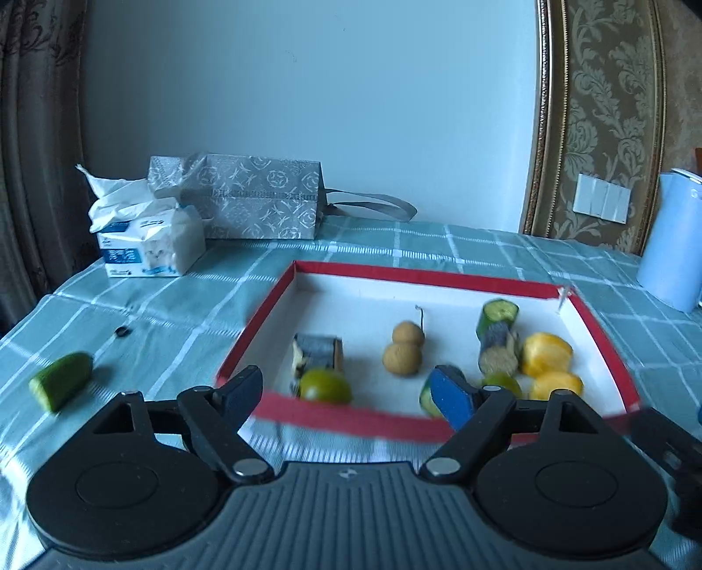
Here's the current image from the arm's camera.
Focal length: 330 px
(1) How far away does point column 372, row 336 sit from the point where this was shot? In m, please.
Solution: 0.29
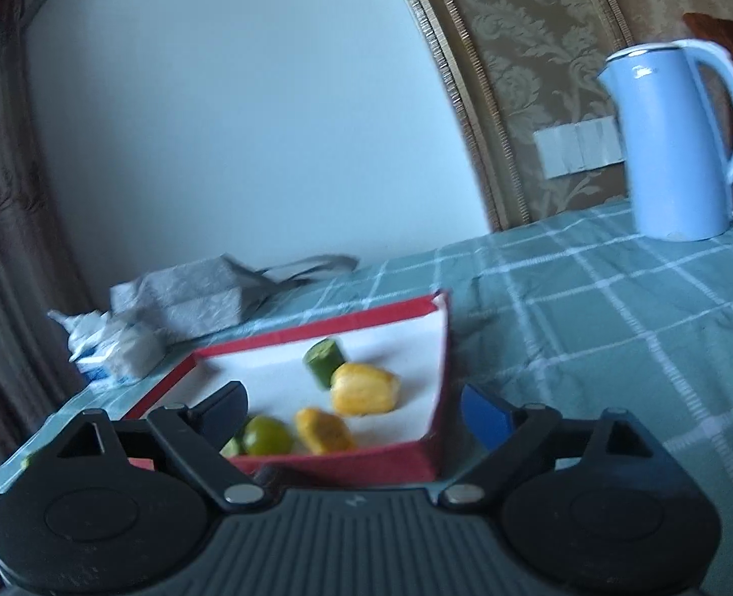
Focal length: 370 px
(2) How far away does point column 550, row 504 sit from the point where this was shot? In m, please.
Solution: 0.05
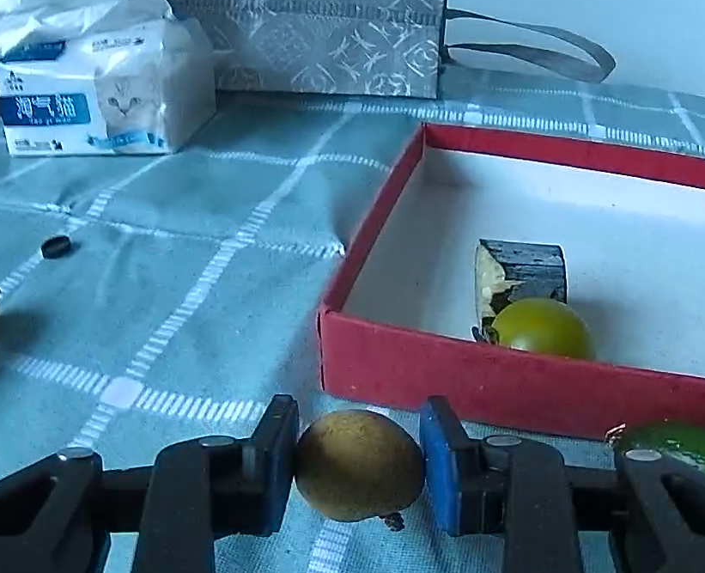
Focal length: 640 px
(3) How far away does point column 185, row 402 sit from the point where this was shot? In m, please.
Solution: 0.21
